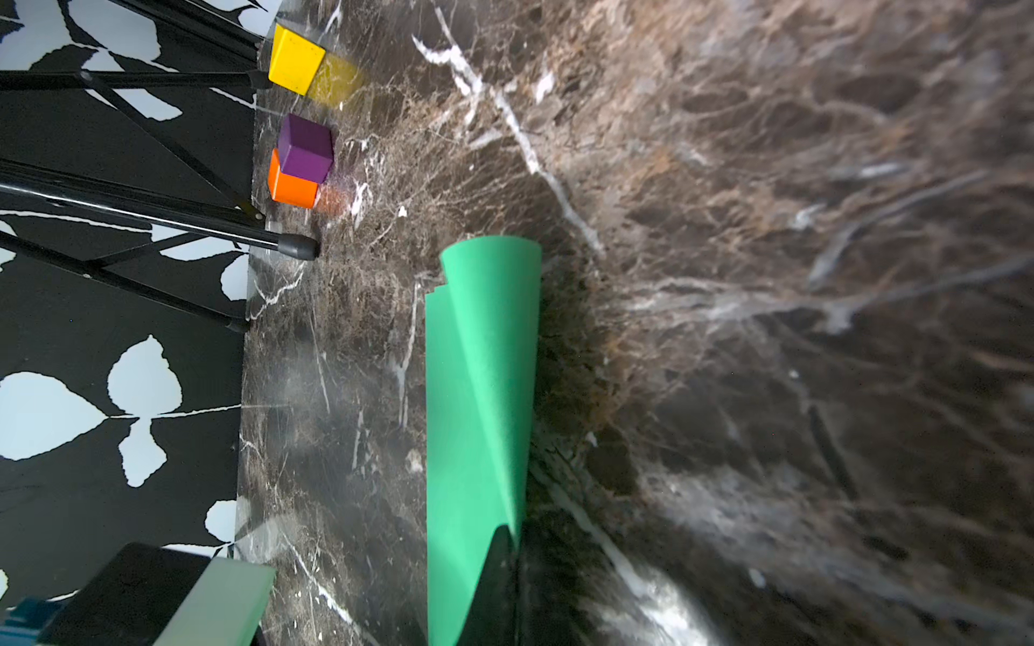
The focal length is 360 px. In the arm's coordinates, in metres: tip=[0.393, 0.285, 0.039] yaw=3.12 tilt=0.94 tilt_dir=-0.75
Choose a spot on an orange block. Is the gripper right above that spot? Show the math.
Orange block: pixel (292, 191)
Where the gripper would land: (570, 512)
Error right in the picture ≈ -0.246 m
Error up in the picture ≈ 0.171 m
Picture right, in the arm's axes = (cos(yaw), sin(yaw)) = (cos(3.12), sin(3.12)) = (-1.000, 0.022)
Picture up, in the arm's axes = (-sin(yaw), cos(yaw)) = (-0.022, -1.000)
Move = error right × picture right + error up × picture up = -0.246 × (-1.000, 0.022) + 0.171 × (-0.022, -1.000) = (0.242, -0.176) m
Goal = tip + move = (0.393, 0.285) + (0.242, -0.176) = (0.635, 0.109) m
Distance to move = √(0.242² + (-0.176)²) = 0.299 m
Lined up (within 0.02 m)? 0.299 ≥ 0.02, so no
